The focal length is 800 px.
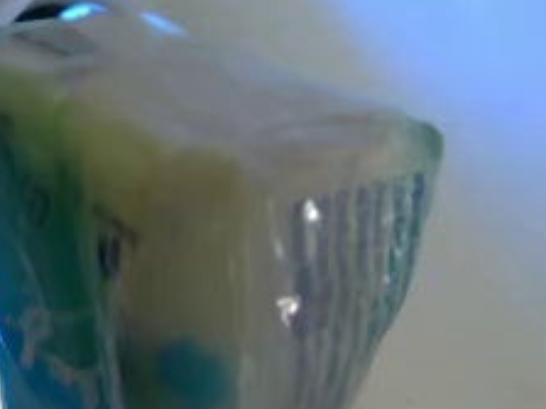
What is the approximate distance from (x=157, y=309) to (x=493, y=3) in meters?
0.154

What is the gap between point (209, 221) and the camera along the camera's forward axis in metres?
0.064

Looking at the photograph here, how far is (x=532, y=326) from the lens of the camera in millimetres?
264

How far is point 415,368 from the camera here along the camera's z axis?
29.6 centimetres

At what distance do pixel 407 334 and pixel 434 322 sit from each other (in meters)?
0.013

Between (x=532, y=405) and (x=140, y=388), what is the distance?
0.250 meters

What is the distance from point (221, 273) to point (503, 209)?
18.6cm

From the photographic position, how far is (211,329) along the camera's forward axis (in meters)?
0.066

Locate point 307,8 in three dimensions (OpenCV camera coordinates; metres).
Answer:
(0.008, -0.051, 0.210)

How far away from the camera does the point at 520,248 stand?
24.5 centimetres

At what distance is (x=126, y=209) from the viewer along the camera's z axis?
0.067 metres

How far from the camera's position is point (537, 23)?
0.197 metres

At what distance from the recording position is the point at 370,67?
0.217 metres

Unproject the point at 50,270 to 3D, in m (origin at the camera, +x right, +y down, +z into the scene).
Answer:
(-0.023, 0.007, 0.081)

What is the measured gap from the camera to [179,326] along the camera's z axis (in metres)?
0.067

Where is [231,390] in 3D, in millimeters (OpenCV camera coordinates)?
(-4, 16, 67)
